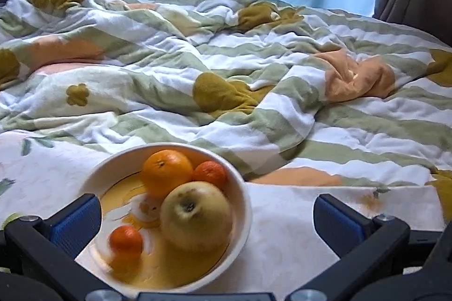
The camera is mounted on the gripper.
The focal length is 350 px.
The left gripper takes the green apple and the right gripper takes the small red tomato located at column 125, row 240, both held across their width. Which gripper is opened further, left arm or right arm?
Options: right arm | left arm
Answer: left arm
Suppose the small red tomato located at column 125, row 240 is dragged straight away from the green apple. Which way does it move in the camera's view, left or right?
Options: right | left
Answer: left
A case fits the small red tomato located at column 125, row 240 snugly. Would there be room to spare if the green apple were put in it instead?
Options: yes | no
Answer: no
A vertical line sweeps across the photo from left to right. Which does it reach last, the green apple or the small red tomato located at column 125, row 240?
Options: the small red tomato | the green apple
Answer: the green apple
